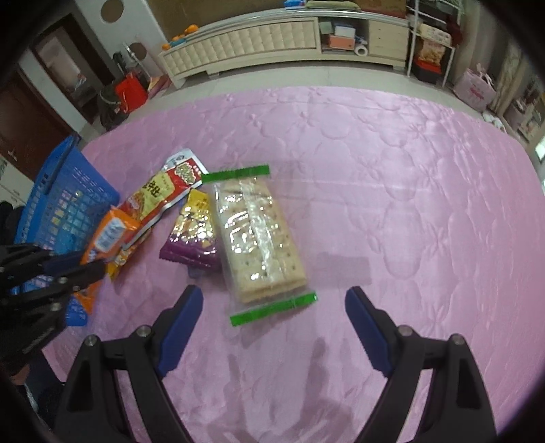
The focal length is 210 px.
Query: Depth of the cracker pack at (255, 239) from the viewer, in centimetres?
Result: 16.4
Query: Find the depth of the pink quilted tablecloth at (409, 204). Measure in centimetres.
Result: 16.9
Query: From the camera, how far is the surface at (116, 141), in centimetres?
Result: 33.6
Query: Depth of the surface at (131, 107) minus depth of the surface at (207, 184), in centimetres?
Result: 110.0
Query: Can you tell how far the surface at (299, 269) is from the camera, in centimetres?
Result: 16.3
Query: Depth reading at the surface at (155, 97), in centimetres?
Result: 129.7
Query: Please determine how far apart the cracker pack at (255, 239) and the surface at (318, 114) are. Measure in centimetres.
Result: 18.4
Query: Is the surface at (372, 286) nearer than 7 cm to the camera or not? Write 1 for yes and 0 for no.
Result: 0
